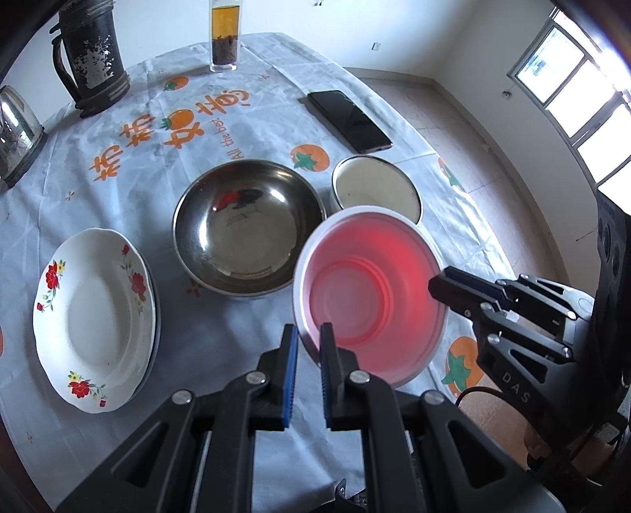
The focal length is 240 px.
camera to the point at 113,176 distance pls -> Approximately 23.7 centimeters.
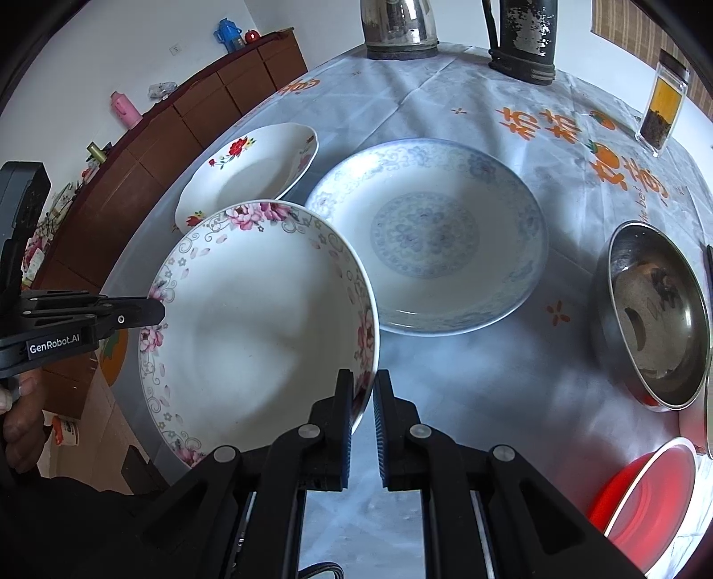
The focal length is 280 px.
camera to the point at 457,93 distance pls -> Approximately 29.2 centimeters.
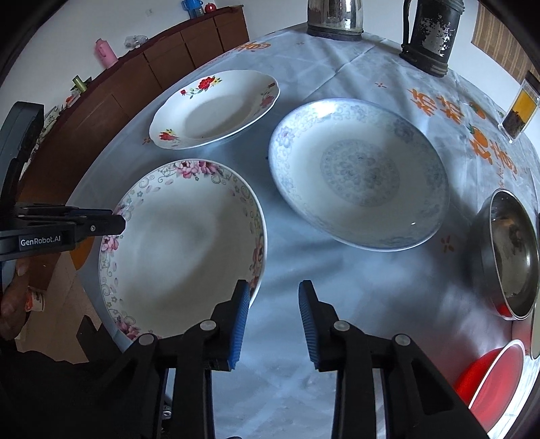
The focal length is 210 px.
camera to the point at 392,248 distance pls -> Approximately 13.0 centimeters.
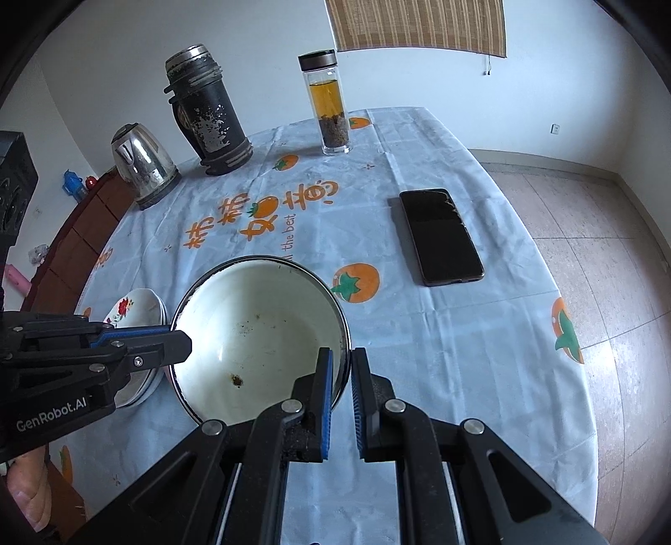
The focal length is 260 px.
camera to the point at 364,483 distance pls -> Approximately 17.8 centimeters.
